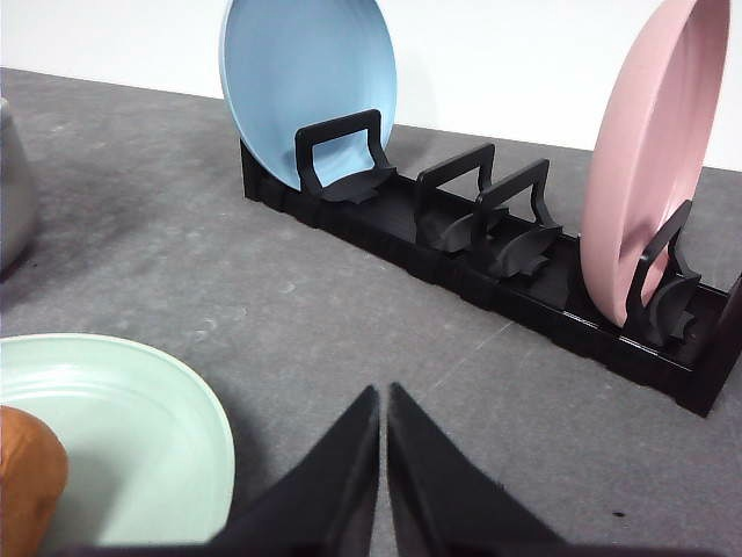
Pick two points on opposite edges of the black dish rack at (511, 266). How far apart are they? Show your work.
True span ≈ 11.4 cm
Edge pixels: (466, 300), (531, 164)
Span in the image = √((531 - 466)² + (300 - 164)²) = 151 px
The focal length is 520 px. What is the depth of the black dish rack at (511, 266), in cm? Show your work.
Depth = focal length · true span / span in the image = 520 · 11.4 / 151 = 39.3 cm
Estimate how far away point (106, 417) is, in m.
0.258
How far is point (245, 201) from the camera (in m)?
0.485
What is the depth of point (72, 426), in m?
0.253
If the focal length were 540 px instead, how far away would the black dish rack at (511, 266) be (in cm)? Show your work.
Depth = focal length · true span / span in the image = 540 · 11.4 / 151 = 40.8 cm
